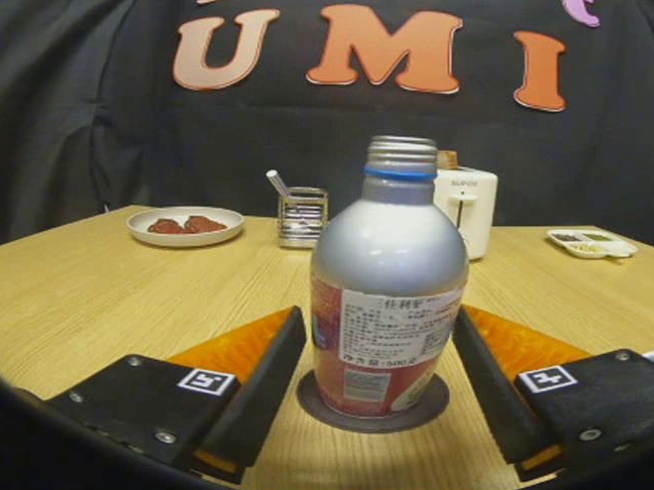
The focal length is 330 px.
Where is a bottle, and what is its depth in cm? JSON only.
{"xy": [389, 258], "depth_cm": 11.0}
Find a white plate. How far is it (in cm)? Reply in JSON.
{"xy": [223, 216], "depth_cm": 58.5}
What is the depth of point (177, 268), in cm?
36.5
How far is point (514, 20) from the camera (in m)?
0.70
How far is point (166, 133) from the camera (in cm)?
82.9
